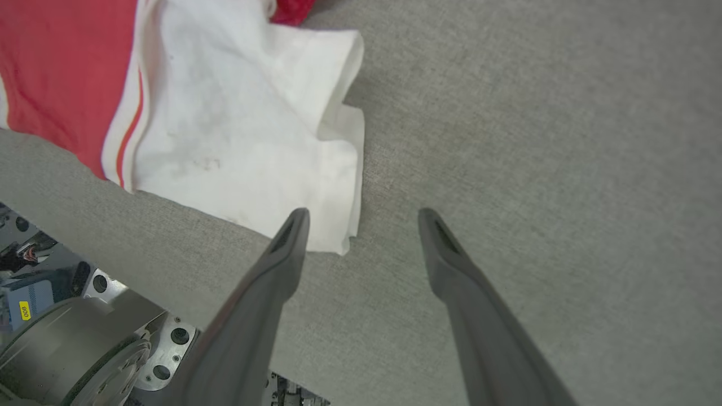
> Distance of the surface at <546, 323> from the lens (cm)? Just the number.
14.6
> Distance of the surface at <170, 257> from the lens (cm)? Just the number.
15.9
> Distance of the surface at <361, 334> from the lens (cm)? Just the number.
15.6
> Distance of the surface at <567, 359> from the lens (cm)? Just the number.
14.9
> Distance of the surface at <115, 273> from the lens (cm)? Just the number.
16.7
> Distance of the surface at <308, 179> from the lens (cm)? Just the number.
13.9
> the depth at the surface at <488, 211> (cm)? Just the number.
14.0
